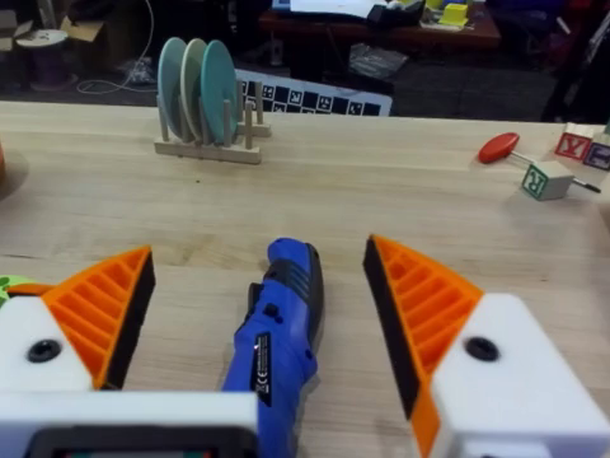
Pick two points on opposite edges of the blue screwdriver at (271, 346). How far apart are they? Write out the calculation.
True span ≈ 5.5 cm
Opposite edges: (233, 337), (315, 357)
Span in the image = √((315 - 233)² + (357 - 337)²) = 84 px
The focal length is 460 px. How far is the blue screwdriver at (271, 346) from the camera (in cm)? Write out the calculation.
Distance from the camera = focal length · true span / span in the image = 460 · 5.5 / 84 = 30.1 cm
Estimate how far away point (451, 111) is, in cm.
280.8
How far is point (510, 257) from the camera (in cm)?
42.2
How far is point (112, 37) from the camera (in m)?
3.218
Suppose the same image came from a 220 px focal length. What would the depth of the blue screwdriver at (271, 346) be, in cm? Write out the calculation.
Distance from the camera = focal length · true span / span in the image = 220 · 5.5 / 84 = 14.4 cm
